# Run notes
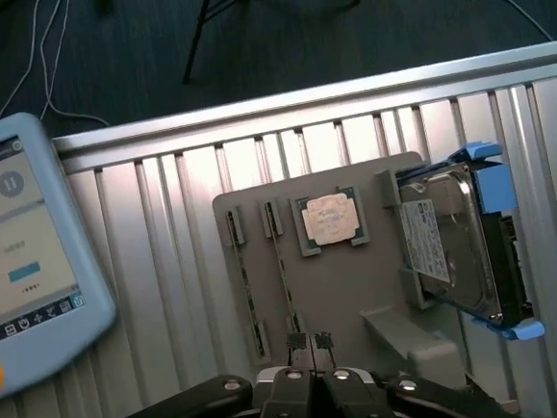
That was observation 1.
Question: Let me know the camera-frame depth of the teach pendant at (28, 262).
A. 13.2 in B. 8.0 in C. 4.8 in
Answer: A. 13.2 in

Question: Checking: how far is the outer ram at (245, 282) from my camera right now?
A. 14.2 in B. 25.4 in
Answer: A. 14.2 in

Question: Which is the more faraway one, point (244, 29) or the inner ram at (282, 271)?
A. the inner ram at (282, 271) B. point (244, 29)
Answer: B. point (244, 29)

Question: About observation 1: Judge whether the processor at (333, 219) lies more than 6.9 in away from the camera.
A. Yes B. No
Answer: A. Yes

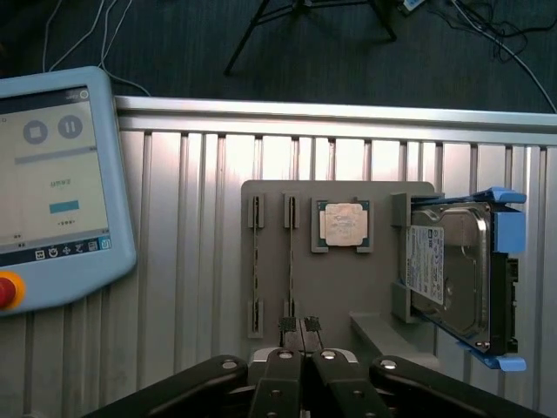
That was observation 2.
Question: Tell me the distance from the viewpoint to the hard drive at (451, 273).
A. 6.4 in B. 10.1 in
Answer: B. 10.1 in

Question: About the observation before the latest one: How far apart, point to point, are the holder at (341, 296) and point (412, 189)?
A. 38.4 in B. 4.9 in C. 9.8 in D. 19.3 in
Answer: B. 4.9 in

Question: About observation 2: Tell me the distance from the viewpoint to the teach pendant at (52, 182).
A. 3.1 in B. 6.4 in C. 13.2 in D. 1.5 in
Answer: C. 13.2 in

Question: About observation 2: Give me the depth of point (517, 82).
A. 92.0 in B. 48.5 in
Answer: B. 48.5 in

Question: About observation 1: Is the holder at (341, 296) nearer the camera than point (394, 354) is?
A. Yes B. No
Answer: B. No

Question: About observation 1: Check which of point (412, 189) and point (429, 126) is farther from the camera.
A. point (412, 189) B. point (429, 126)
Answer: B. point (429, 126)

